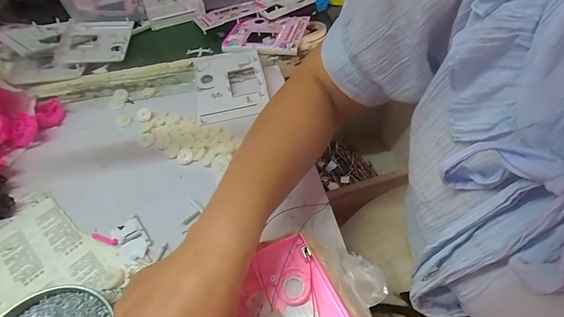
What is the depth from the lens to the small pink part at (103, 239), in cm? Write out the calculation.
Edges: (91, 234), (118, 243)
Actual span parallel to the image plane: about 3.3 cm
Span in the image = sqrt((118 - 91)^2 + (243 - 234)^2) = 28 px
Focal length: about 320 px
Depth = focal length * actual span / span in the image = 320 * 3.3 / 28 = 37.7 cm
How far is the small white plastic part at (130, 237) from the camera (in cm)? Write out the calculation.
Edges: (121, 224), (141, 260)
Actual span parallel to the image plane: about 4.8 cm
Span in the image = sqrt((141 - 121)^2 + (260 - 224)^2) = 41 px
Depth = focal length * actual span / span in the image = 320 * 4.8 / 41 = 37.5 cm
